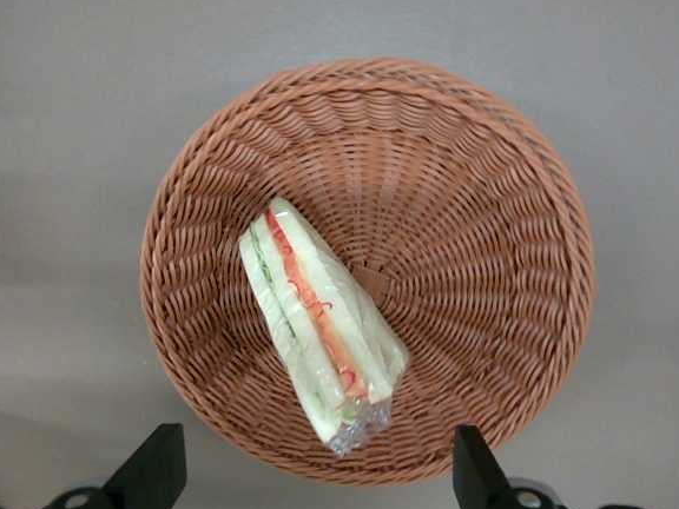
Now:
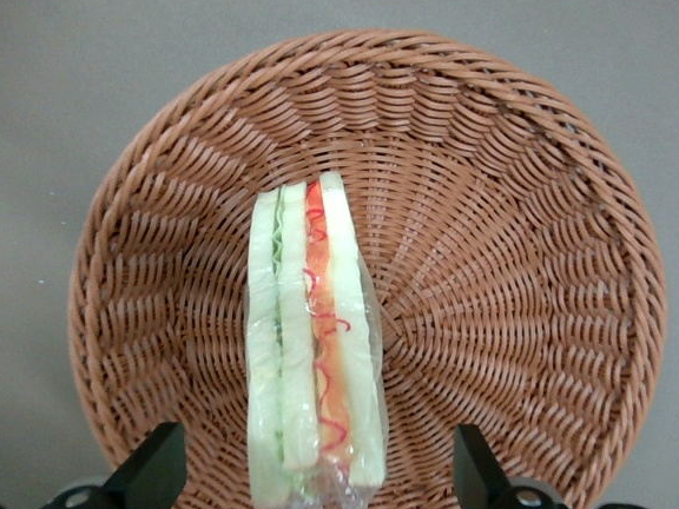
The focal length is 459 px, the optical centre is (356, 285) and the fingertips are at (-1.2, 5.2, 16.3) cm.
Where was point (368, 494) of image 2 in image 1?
[385, 405]
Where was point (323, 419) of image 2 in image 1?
[339, 372]
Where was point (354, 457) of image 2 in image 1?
[366, 387]
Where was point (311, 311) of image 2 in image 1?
[304, 306]
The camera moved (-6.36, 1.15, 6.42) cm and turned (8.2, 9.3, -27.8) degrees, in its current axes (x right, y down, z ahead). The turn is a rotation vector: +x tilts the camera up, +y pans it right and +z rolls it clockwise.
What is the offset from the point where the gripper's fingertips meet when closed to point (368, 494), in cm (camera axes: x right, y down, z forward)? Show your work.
Match in image 1: (385, 405)
Lens distortion: small
With the camera's turn undone = (385, 405) rotated by (-8.2, -9.3, 27.8) degrees = (233, 459)
Parallax in x = 233 - 368 = -135 px
Pixels from centre = 233 - 356 = -123 px
Depth = (focal length * move right - pixels from centre * move ahead) / parallax = (459 * (-6.36) - (-123) * 6.42) / (-135) = (-2919.24 - (-789.66)) / (-135) = -2129.58 / (-135) = 15.8 cm
Right of the camera = (x - centre x) * depth / focal length = (368 - 356) * 15.8 / 459 = 0.4 cm
Down from the camera = (y - centre y) * depth / focal length = (494 - 285) * 15.8 / 459 = 7.2 cm
From the fingertips = (right, down, depth) - fingertips = (0.4, 7.2, 15.8) - (-1.2, 5.2, 16.3) = (1.6, 2.0, -0.5) cm
Between the fingers? no
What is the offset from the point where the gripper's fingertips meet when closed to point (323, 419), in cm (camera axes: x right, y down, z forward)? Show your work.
Match in image 1: (339, 372)
Lens distortion: small
With the camera's turn undone = (339, 372) rotated by (-8.2, -9.3, 27.8) degrees = (206, 405)
Parallax in x = 206 - 323 = -117 px
Pixels from centre = 206 - 356 = -150 px
Depth = (focal length * move right - pixels from centre * move ahead) / parallax = (459 * (-6.36) - (-150) * 6.42) / (-117) = (-2919.24 - (-963)) / (-117) = -1956.24 / (-117) = 16.7 cm
Right of the camera = (x - centre x) * depth / focal length = (323 - 356) * 16.7 / 459 = -1.2 cm
Down from the camera = (y - centre y) * depth / focal length = (419 - 285) * 16.7 / 459 = 4.9 cm
From the fingertips = (right, down, depth) - fingertips = (-1.2, 4.9, 16.7) - (-1.2, 5.2, 16.3) = (0.0, -0.3, 0.4) cm
Between the fingers? yes
